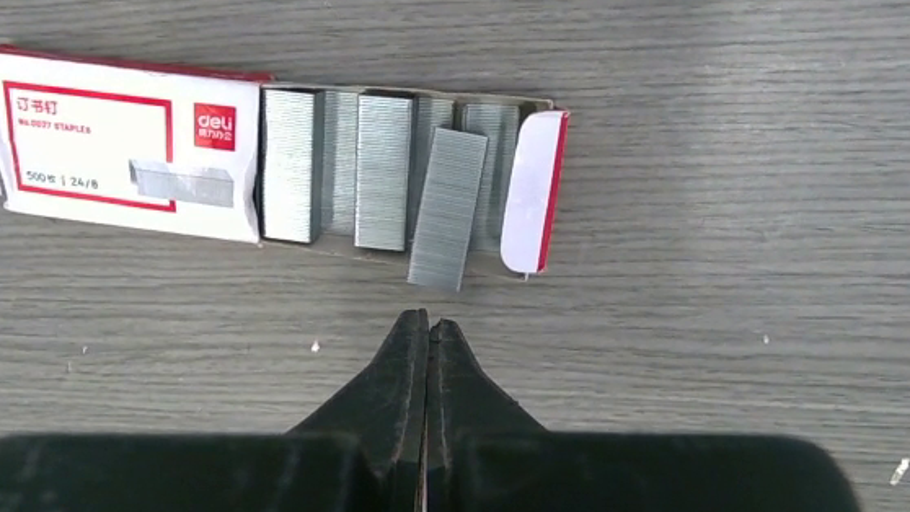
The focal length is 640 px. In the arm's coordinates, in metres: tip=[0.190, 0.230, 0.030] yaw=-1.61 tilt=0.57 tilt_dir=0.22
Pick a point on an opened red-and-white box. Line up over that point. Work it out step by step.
Opened red-and-white box: pixel (129, 150)
Going straight down, the gripper lands at: (439, 304)
Gap right in the picture ≈ -0.071 m
Gap up in the picture ≈ 0.040 m
Picture right, in the arm's axes = (cos(yaw), sin(yaw)) = (cos(-1.61), sin(-1.61)) = (-0.039, -0.999)
Picture up, in the arm's axes = (-sin(yaw), cos(yaw)) = (0.999, -0.039)
Move = gap right × picture right + gap up × picture up = -0.071 × (-0.039, -0.999) + 0.040 × (0.999, -0.039) = (0.043, 0.069) m
Goal = tip + move = (0.190, 0.230) + (0.043, 0.069) = (0.233, 0.299) m
Length of the move = √(0.043² + 0.069²) = 0.081 m
Lined up before moving (within 0.02 m)? 0.081 ≥ 0.02, so no
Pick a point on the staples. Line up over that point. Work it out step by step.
Staples: pixel (452, 207)
Going straight down, the gripper lands at: (439, 304)
Gap right in the picture ≈ 0.005 m
Gap up in the picture ≈ 0.028 m
Picture right, in the arm's axes = (cos(yaw), sin(yaw)) = (cos(-1.61), sin(-1.61)) = (-0.039, -0.999)
Picture up, in the arm's axes = (-sin(yaw), cos(yaw)) = (0.999, -0.039)
Move = gap right × picture right + gap up × picture up = 0.005 × (-0.039, -0.999) + 0.028 × (0.999, -0.039) = (0.028, -0.006) m
Goal = tip + move = (0.190, 0.230) + (0.028, -0.006) = (0.218, 0.224) m
Length of the move = √(0.028² + (-0.006)²) = 0.029 m
Lined up before moving (within 0.02 m)? 0.029 ≥ 0.02, so no
